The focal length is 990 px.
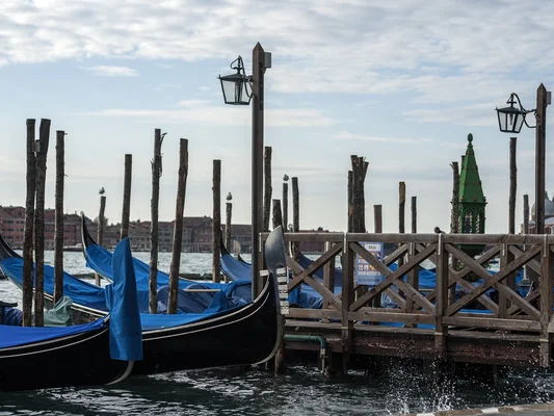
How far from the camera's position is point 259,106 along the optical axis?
9.09 metres

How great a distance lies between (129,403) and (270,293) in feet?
6.68

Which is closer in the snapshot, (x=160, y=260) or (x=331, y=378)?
(x=331, y=378)

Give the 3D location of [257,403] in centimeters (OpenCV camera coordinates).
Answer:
(-19, 184, 937)

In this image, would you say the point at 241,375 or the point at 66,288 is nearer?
the point at 241,375

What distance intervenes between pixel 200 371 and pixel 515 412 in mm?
7398

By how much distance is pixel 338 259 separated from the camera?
224 ft

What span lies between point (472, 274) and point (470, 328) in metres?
2.96

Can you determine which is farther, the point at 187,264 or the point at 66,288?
the point at 187,264

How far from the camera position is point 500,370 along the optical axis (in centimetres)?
1046

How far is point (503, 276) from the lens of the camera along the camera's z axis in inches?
322

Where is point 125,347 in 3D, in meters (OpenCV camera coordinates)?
(-1.29, 1.19, 8.46)

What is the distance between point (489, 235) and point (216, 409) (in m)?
3.03

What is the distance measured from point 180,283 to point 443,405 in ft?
25.3

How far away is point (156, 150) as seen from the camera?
14235mm

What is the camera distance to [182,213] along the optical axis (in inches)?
547

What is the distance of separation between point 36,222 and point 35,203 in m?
0.23

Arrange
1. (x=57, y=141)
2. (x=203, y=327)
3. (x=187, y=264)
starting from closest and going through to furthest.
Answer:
(x=203, y=327), (x=57, y=141), (x=187, y=264)

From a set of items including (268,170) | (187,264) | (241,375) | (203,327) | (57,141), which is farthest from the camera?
(187,264)

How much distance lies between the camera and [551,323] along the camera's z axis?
787cm

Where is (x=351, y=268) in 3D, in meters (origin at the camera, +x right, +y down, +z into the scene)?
(0.68, 0.55, 9.00)

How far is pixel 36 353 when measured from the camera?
8.75m

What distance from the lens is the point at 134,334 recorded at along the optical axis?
8441mm
